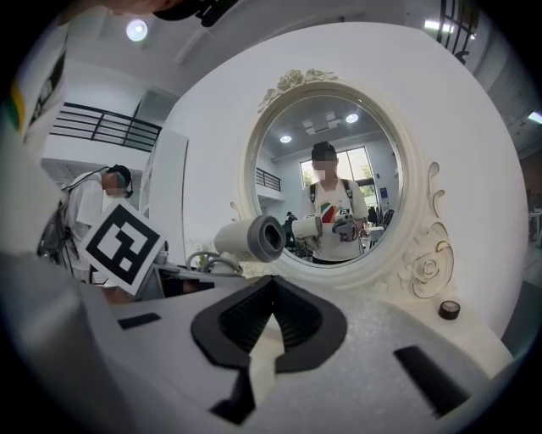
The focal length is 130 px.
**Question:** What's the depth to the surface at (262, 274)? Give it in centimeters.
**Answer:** approx. 39.3 cm

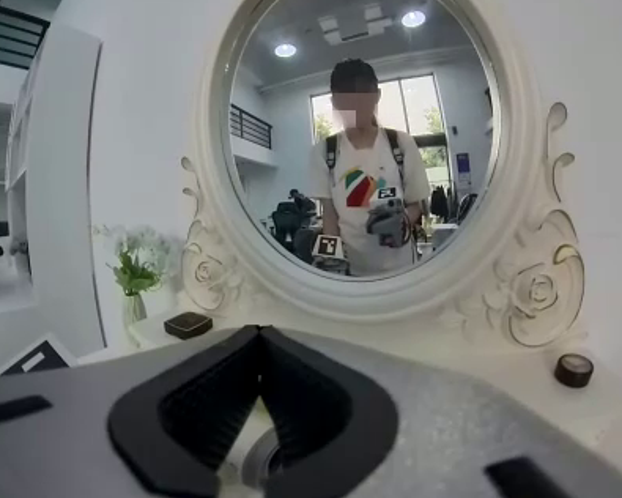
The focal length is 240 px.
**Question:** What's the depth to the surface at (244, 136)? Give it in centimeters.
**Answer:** approx. 39.5 cm

